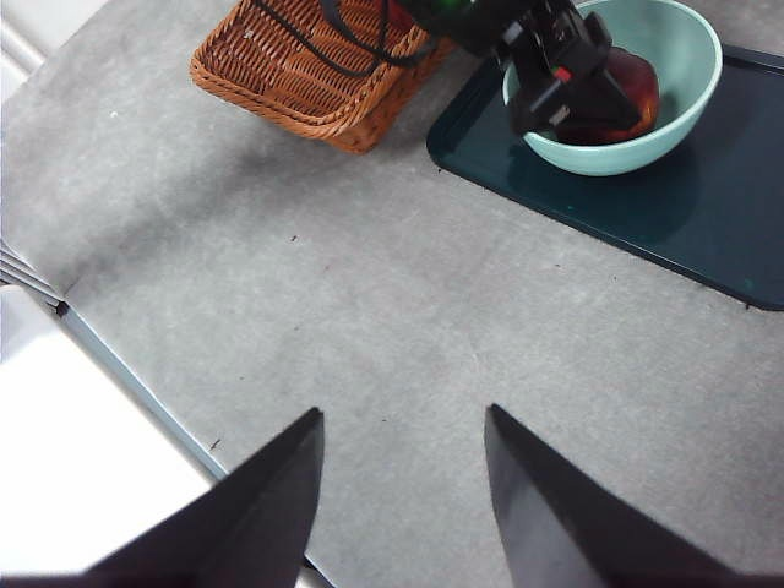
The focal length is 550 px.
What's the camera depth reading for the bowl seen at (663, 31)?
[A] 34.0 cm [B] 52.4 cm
A
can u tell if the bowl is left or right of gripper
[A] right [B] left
A
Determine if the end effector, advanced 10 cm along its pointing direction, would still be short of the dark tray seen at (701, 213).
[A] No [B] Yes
B
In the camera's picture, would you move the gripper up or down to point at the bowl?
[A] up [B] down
A
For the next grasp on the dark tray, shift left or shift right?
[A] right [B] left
A
